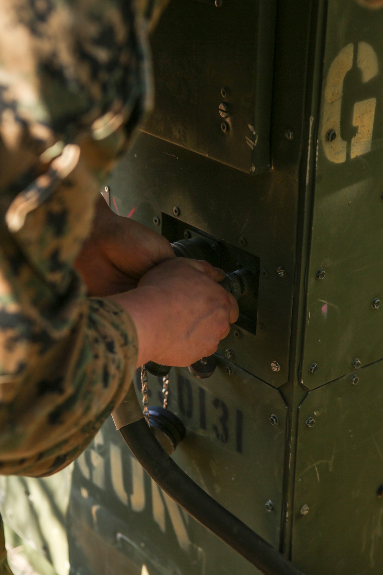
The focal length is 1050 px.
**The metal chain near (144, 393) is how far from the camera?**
~1.114 m

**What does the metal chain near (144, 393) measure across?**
~0.005 m

